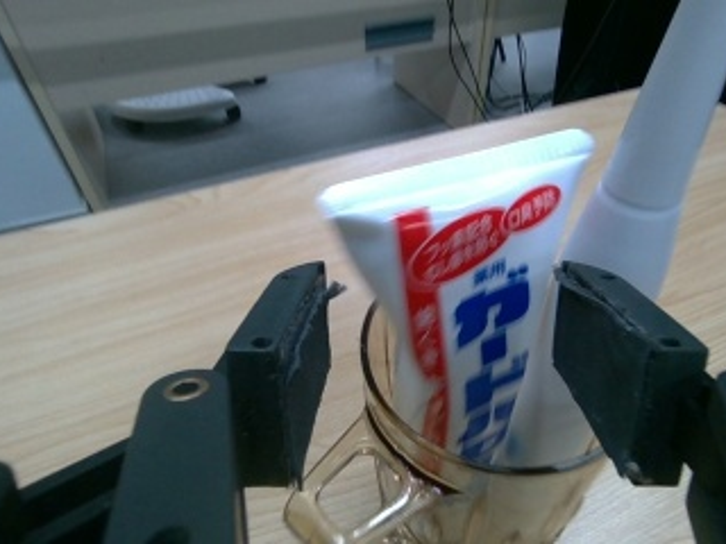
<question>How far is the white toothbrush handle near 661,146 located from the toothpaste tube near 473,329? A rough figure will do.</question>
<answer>0.05 m</answer>
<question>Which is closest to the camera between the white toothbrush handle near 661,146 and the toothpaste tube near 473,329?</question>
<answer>the white toothbrush handle</answer>
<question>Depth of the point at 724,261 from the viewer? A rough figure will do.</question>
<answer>0.30 m</answer>
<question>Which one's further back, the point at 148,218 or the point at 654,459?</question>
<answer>the point at 148,218</answer>
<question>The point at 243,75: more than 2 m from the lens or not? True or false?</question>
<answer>false</answer>
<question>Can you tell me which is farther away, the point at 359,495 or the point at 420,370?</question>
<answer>the point at 359,495</answer>
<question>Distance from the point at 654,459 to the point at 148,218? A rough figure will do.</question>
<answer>0.35 m</answer>
